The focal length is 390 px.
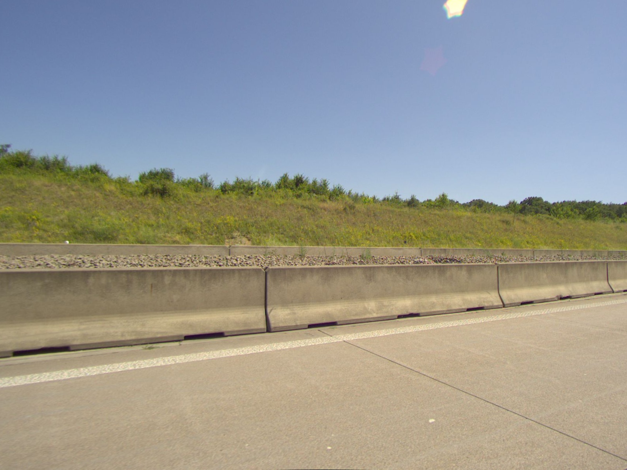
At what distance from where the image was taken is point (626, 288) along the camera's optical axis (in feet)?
41.0

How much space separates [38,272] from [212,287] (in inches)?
87.8

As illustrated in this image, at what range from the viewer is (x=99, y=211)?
27.8 metres

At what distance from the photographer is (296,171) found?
6102 cm

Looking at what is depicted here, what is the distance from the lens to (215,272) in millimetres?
6111

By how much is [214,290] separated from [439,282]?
4.87 meters

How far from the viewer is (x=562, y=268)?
11018mm

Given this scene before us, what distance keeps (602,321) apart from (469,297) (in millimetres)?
2492

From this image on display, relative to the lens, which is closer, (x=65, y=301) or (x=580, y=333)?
(x=65, y=301)

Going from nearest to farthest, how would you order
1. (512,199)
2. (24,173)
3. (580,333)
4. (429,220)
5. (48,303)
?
(48,303)
(580,333)
(24,173)
(429,220)
(512,199)

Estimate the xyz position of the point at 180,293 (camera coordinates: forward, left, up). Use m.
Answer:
(5.88, 2.00, -0.85)

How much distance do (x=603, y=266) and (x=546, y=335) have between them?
8.67m

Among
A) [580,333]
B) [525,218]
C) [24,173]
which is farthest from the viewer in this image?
[525,218]

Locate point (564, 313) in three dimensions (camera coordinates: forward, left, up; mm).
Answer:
(7947, -5276, -1594)

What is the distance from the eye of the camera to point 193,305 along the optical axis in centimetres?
595

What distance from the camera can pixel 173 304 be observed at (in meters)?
5.83

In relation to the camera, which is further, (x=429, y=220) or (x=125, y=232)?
(x=429, y=220)

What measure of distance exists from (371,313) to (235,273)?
2743mm

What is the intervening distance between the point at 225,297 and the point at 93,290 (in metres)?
1.81

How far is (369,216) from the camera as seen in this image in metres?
41.6

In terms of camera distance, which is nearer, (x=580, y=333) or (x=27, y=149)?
(x=580, y=333)

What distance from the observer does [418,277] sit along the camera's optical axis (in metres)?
8.12

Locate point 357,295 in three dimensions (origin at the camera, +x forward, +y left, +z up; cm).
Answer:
(734, -84, -112)
